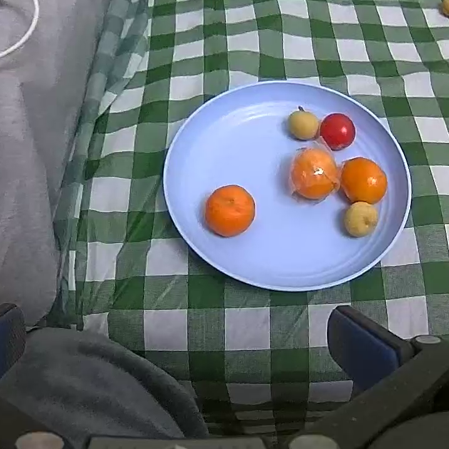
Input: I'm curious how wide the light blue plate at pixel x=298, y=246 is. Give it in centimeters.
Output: approximately 19.7 centimeters
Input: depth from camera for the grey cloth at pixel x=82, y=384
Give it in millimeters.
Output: approximately 271 millimeters
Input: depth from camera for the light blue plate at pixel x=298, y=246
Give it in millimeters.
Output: approximately 345 millimeters
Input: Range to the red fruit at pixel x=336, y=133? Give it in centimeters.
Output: approximately 37.4 centimeters
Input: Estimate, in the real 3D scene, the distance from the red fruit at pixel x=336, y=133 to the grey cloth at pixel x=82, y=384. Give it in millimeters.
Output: approximately 277 millimeters
